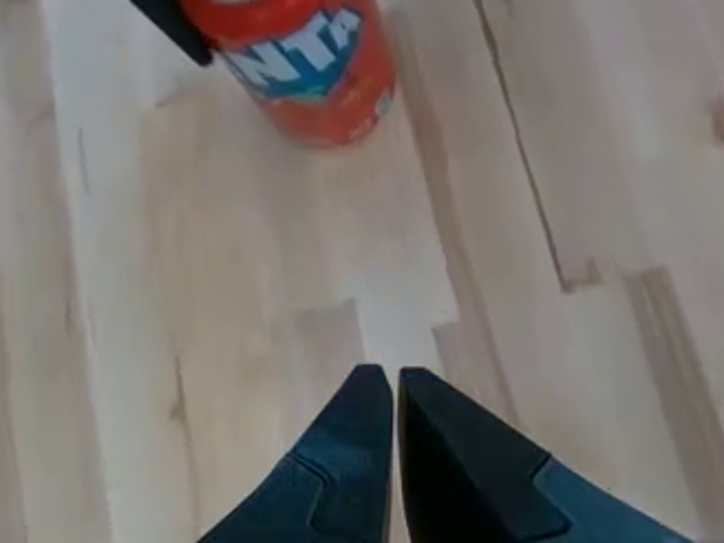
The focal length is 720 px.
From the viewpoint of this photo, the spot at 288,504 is 6.5 cm away.
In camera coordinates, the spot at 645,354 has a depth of 29.4 cm.
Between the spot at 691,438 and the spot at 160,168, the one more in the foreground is the spot at 691,438.
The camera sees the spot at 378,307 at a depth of 31.9 cm.
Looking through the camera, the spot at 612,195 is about 30.9 cm away.
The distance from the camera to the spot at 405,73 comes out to 34.0 cm.
